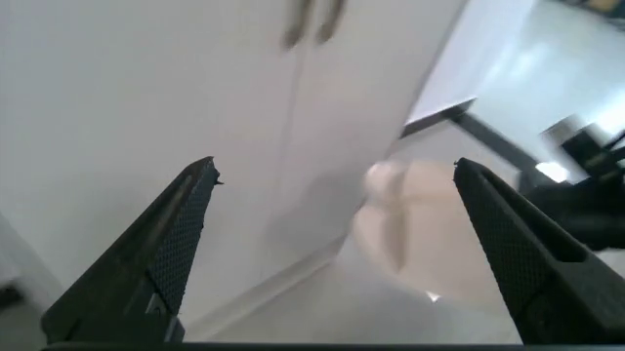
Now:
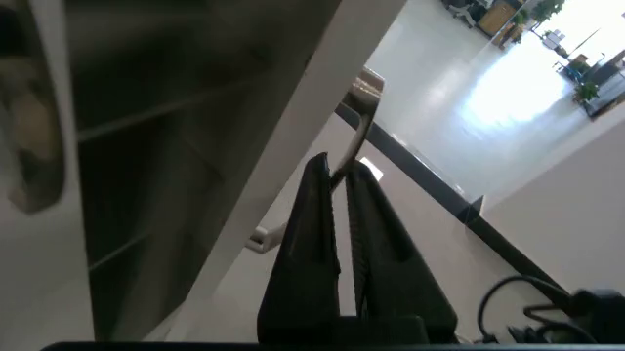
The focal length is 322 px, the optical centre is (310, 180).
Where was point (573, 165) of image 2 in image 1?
out of view
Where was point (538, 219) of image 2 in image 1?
out of view
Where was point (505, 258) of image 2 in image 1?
out of view
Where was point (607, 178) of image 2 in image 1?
out of view
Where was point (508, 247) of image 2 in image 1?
out of view
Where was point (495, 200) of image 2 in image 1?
out of view
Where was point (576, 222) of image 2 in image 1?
out of view
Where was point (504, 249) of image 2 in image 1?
out of view
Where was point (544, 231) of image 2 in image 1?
out of view
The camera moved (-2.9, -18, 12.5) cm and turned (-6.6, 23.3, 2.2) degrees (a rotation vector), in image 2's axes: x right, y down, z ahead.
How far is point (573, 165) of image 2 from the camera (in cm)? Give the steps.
In image 1: out of view, so can't triangulate
Depth ≈ 117.4 cm
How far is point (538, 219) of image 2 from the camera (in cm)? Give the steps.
In image 1: out of view, so can't triangulate
Depth ≈ 129.9 cm
